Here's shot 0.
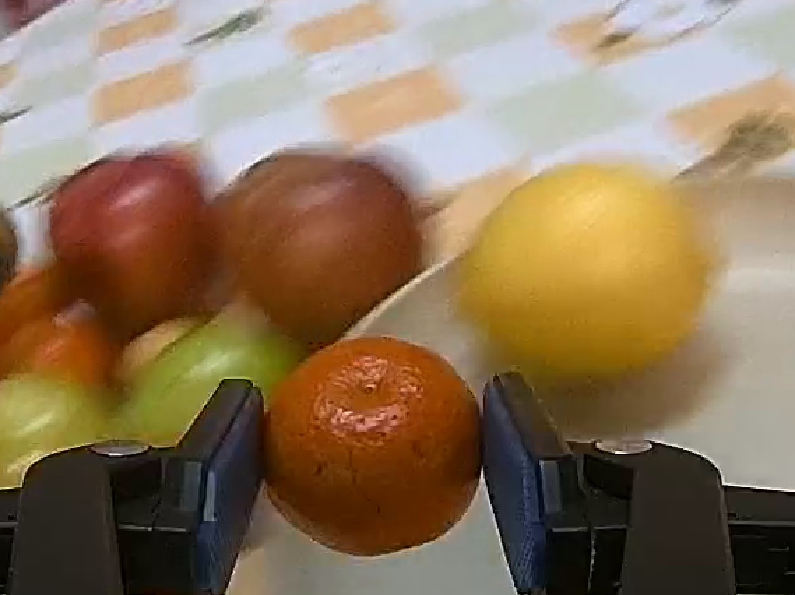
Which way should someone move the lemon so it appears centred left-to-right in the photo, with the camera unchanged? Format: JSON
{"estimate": "left"}

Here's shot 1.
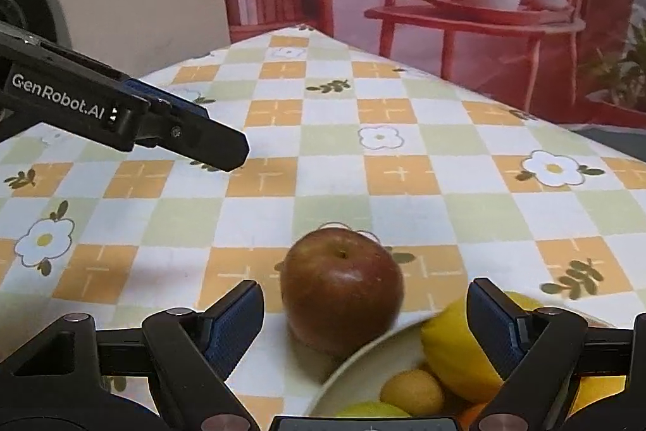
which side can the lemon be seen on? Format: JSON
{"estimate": "right"}

